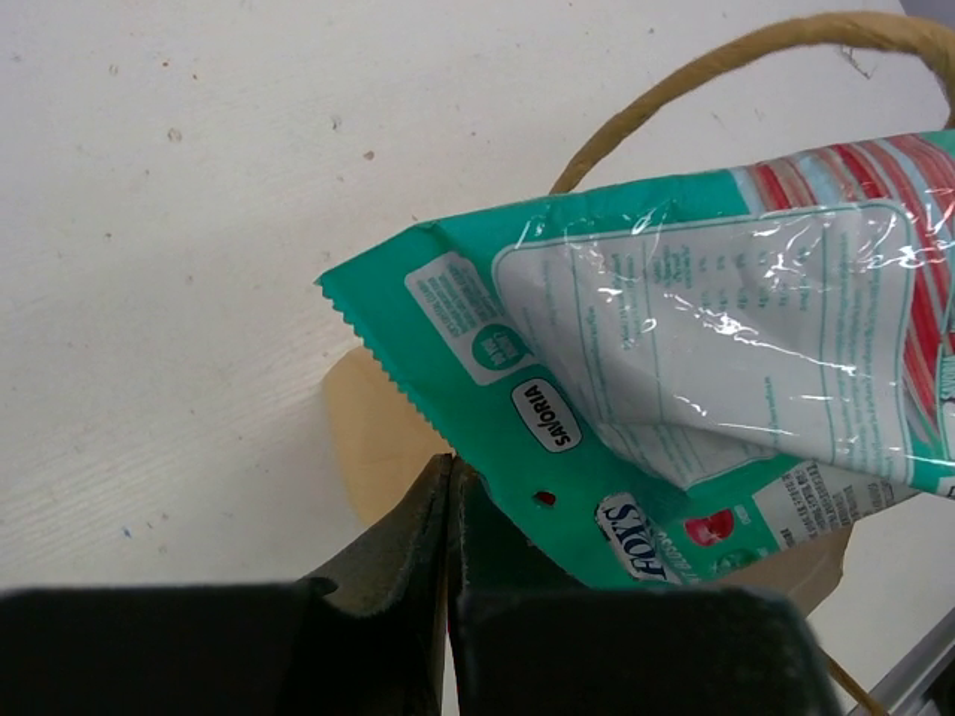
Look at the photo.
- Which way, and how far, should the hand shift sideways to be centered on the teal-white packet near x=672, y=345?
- 38mm right.
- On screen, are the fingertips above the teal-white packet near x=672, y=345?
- No.
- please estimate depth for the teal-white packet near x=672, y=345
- 96mm.
